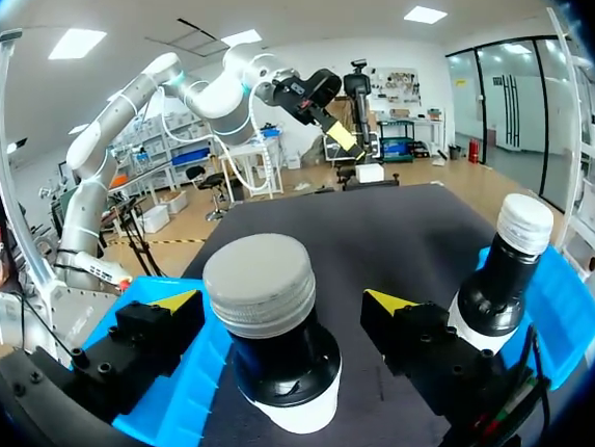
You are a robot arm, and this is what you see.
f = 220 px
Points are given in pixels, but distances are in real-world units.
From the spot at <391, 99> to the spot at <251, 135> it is 4324mm.
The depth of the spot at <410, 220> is 448mm.
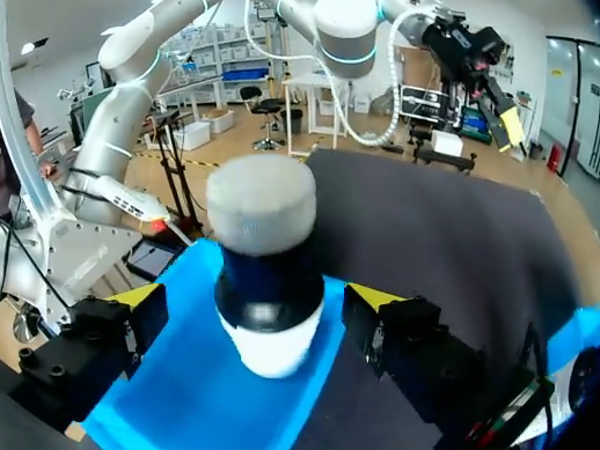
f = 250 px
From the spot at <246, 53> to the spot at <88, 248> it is 4363mm.
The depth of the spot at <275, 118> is 2836mm.
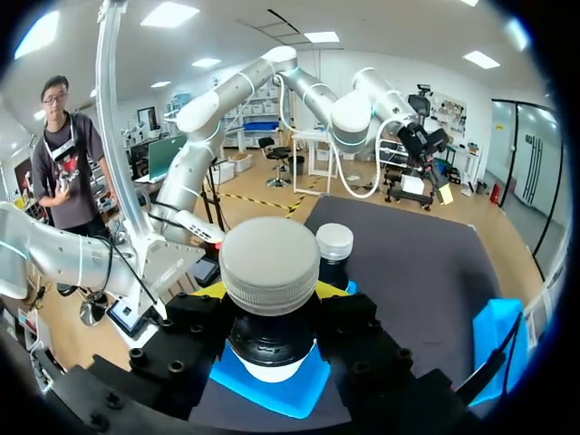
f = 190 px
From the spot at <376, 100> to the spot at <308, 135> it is 1939mm.
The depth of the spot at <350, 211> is 602mm.
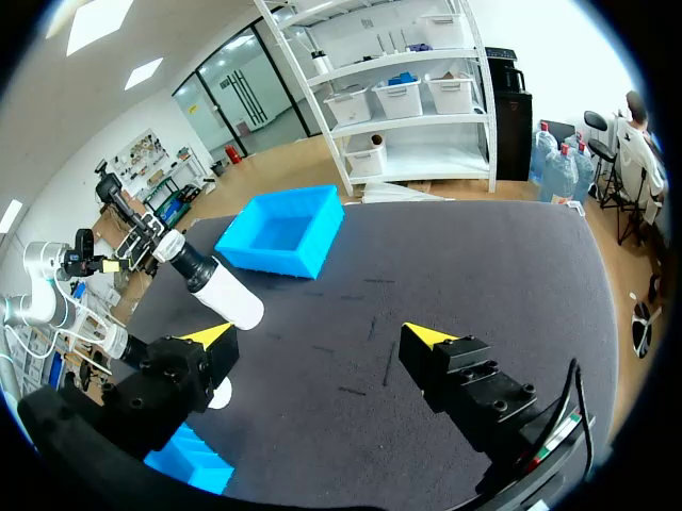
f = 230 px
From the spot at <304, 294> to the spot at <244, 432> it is 244mm.
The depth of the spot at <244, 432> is 220mm.
